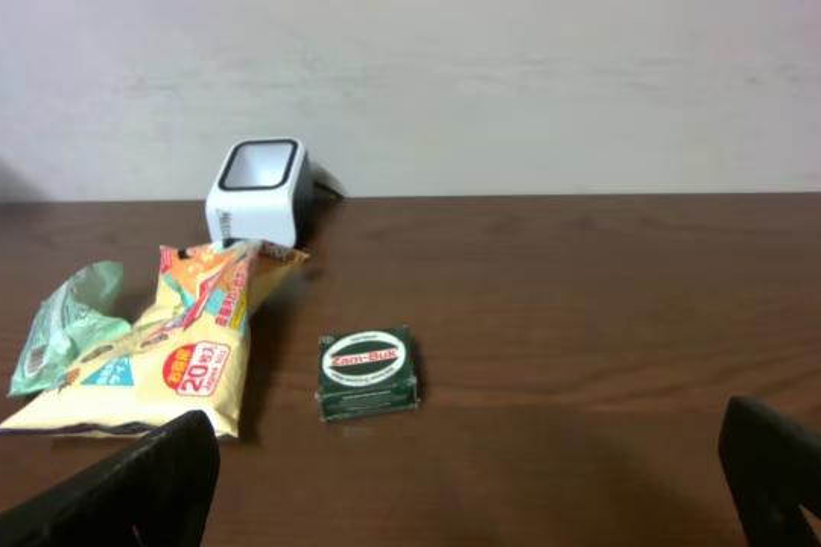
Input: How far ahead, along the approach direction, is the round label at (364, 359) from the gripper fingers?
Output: 200 mm.
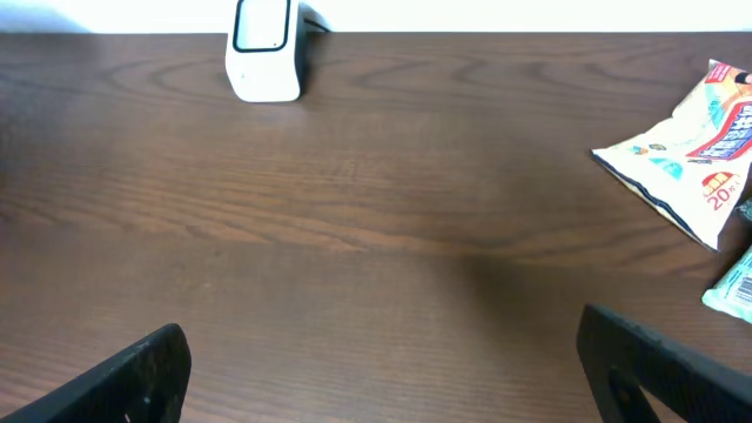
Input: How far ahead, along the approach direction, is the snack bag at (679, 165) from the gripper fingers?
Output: 266 mm.
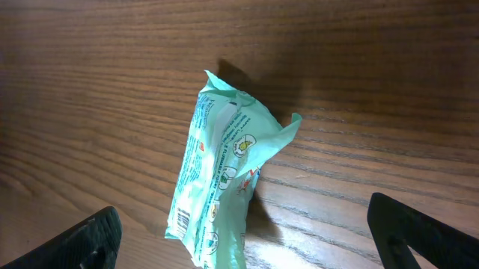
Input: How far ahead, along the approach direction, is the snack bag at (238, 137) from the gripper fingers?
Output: 42 mm.
